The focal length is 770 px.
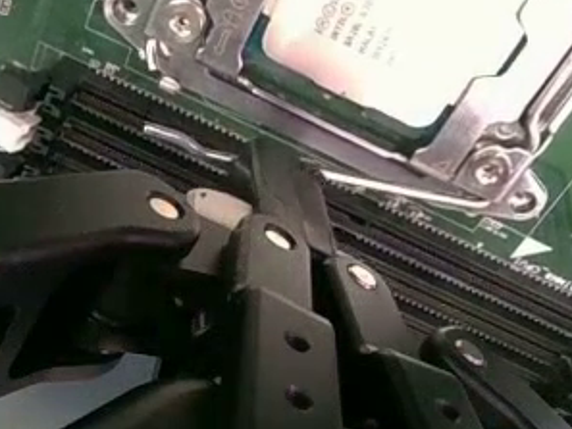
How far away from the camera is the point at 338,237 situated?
0.180 m

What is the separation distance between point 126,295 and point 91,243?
0.044 ft

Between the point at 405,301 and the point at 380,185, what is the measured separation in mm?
31

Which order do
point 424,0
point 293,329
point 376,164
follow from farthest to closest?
point 376,164 > point 424,0 > point 293,329

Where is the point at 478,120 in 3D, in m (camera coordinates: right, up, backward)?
(0.038, 0.019, -0.157)

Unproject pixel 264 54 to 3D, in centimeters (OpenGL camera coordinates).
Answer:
(-0.4, 3.2, -15.5)

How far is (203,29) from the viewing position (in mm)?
154

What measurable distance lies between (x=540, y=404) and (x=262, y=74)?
3.24 inches

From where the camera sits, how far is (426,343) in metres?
0.124

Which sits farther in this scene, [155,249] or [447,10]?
[447,10]

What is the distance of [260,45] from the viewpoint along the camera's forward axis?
0.505 ft

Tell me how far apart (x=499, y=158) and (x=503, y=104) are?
12mm

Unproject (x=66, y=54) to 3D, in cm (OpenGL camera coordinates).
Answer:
(-4.9, 3.5, -16.6)

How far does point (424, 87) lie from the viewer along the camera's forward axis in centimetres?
15.4

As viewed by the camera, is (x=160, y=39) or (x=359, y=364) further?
(x=160, y=39)

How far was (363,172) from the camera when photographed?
0.173 meters

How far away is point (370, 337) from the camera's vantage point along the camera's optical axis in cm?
11.3

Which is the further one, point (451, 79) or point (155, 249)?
point (451, 79)

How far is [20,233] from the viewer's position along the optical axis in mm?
91

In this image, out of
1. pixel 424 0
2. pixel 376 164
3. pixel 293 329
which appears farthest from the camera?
pixel 376 164

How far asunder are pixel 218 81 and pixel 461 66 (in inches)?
1.94

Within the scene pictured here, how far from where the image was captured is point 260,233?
0.397 feet

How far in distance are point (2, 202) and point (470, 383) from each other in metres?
0.072
